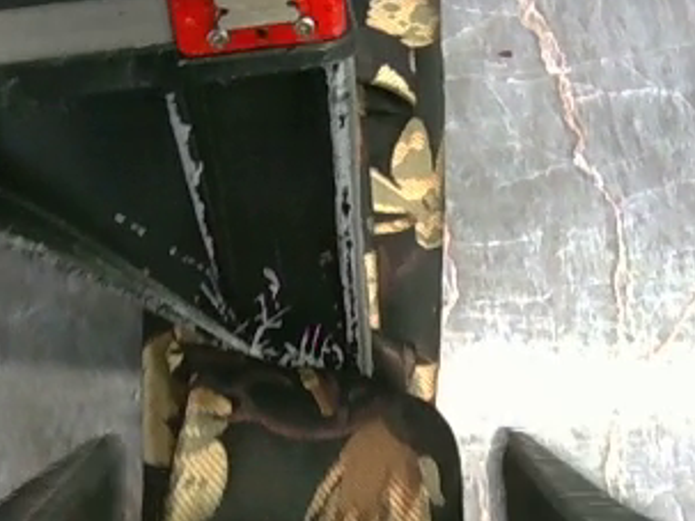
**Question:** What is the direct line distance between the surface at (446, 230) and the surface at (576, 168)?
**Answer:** 3.4 cm

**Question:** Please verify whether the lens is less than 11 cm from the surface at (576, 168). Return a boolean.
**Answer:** false

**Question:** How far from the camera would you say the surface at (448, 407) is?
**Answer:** 19.0 cm

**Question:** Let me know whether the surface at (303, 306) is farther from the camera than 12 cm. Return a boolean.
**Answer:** true

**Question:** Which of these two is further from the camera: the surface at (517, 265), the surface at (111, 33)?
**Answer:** the surface at (517, 265)

